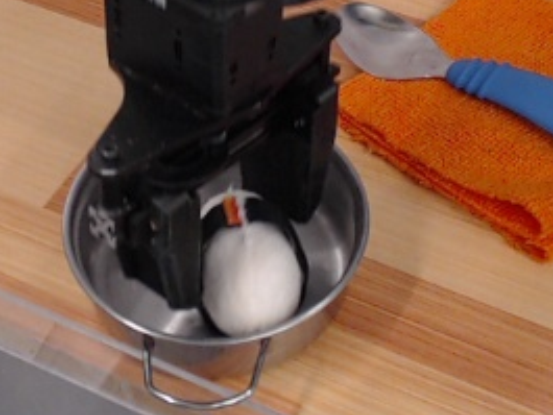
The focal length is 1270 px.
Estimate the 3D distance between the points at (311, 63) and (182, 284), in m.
0.081
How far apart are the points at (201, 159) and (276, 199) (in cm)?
6.0
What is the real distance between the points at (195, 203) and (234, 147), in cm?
2.9
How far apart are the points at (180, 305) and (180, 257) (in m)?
0.022
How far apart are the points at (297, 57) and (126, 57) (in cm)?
5.1
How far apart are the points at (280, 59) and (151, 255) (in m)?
0.072
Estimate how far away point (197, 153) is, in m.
0.374
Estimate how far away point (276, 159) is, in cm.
41.5
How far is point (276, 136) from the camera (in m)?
0.415
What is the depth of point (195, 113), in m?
0.359
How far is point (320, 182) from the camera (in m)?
0.415
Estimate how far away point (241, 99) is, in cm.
36.1
